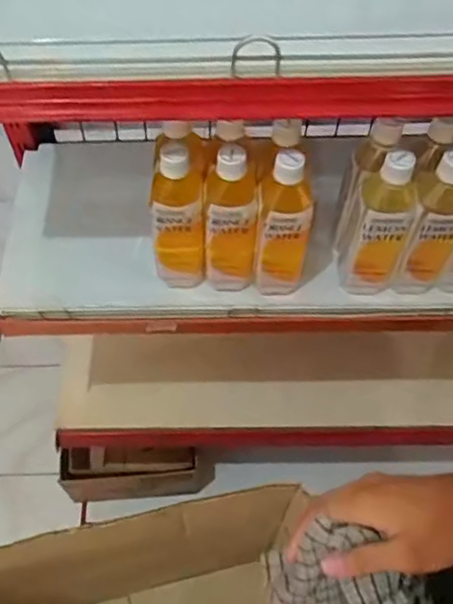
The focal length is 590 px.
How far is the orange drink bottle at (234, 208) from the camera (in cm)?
69.9
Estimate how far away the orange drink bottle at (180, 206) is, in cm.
70.6
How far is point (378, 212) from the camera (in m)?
0.660
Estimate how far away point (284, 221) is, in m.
0.667
